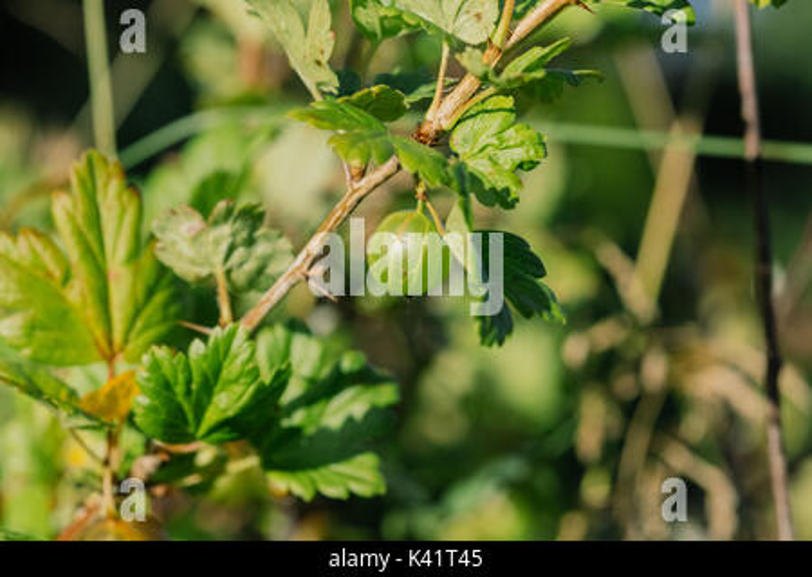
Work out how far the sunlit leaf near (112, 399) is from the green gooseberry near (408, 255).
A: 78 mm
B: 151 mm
A
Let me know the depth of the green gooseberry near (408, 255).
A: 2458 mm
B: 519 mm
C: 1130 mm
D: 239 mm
D
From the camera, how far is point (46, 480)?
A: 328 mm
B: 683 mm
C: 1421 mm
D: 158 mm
A
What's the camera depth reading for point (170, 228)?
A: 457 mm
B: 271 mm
B
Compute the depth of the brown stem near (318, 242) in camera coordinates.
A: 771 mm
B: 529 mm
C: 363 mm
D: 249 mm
D
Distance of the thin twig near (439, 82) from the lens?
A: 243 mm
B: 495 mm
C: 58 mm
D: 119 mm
A
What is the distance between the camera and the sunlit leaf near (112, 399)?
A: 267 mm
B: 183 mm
A
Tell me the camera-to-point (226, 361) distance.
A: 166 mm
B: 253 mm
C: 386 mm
B
